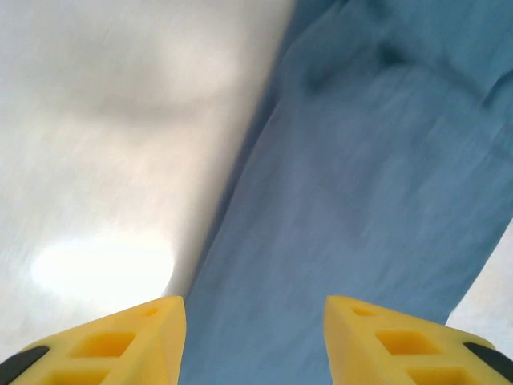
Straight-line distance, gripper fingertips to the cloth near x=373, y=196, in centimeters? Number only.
13.2
